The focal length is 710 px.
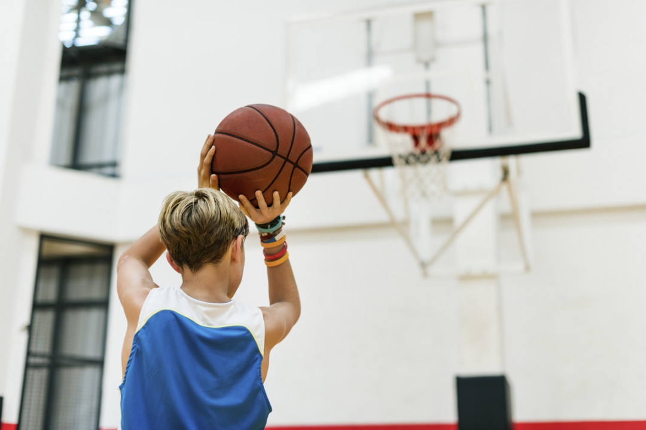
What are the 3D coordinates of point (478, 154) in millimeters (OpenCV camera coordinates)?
(967, -373, 4426)

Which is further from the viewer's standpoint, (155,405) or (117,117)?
(117,117)

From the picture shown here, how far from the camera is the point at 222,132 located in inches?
85.0

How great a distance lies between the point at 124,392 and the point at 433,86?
16.7 feet

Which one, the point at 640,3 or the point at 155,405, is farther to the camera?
the point at 640,3

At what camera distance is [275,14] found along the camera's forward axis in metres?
7.46

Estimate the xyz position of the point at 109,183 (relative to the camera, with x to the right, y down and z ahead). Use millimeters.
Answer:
(-2176, -320, 7262)

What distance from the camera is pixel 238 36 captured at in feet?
24.6

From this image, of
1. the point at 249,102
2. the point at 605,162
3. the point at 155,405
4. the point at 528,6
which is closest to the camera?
the point at 155,405

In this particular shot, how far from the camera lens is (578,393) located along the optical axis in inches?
227

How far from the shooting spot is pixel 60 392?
678 centimetres

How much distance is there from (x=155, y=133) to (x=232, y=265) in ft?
19.9

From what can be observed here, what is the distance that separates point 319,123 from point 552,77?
2086mm

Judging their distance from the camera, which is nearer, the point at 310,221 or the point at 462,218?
the point at 462,218

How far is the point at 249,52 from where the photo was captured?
7.41m

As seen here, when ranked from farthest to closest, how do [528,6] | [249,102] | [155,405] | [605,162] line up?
[249,102], [605,162], [528,6], [155,405]

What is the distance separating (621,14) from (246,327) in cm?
586

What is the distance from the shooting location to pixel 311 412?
6359 mm

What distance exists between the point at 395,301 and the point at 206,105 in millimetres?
2820

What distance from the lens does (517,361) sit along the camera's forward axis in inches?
235

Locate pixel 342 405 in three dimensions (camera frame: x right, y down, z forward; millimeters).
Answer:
(171, 1680, 6293)

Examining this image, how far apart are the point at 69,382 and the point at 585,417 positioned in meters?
4.68

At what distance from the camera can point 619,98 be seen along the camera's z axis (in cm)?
623
